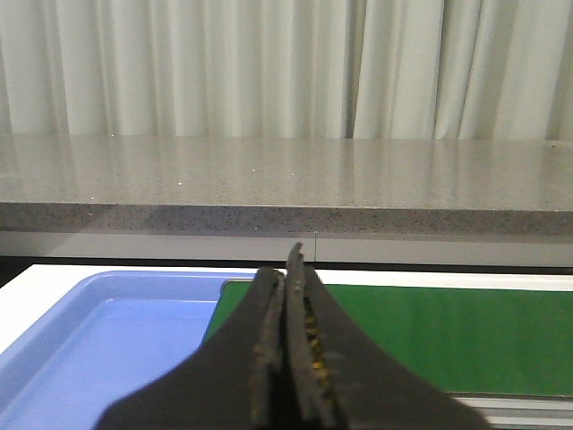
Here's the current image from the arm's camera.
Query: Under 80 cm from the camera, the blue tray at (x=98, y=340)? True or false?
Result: True
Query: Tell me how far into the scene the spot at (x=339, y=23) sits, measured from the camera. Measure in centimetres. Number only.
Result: 96.3
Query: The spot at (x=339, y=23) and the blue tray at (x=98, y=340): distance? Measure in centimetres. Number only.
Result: 79.4
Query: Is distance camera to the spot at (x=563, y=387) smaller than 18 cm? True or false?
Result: False
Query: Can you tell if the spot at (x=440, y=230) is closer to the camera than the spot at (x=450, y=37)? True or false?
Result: True
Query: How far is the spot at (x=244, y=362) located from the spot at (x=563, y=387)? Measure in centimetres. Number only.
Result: 33.2
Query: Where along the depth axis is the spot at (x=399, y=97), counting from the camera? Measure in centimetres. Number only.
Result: 97.5
